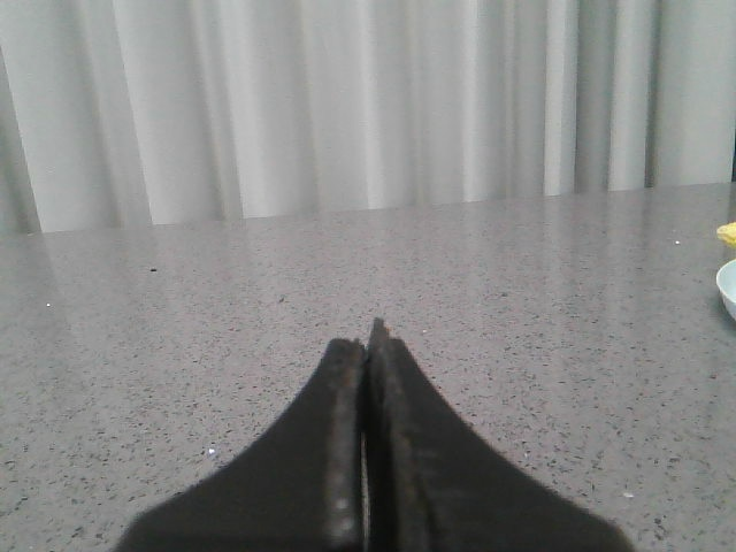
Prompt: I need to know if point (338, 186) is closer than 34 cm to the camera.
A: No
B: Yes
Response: A

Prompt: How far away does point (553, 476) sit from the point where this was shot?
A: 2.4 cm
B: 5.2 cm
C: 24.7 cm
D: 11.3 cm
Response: C

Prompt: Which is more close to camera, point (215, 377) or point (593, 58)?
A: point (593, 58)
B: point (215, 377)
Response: B

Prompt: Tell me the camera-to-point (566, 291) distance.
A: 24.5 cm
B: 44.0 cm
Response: B

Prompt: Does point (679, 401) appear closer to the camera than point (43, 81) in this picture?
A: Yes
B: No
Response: A

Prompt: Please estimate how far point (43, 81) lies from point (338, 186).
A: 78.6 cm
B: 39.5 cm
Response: B

